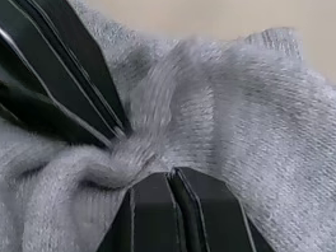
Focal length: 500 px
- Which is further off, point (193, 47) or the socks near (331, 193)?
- point (193, 47)
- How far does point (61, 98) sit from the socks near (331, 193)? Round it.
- 5 cm
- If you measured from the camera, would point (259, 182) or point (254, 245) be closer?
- point (254, 245)
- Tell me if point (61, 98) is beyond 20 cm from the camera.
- nope
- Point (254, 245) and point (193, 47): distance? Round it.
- 5 cm
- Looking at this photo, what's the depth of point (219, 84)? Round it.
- 11 cm
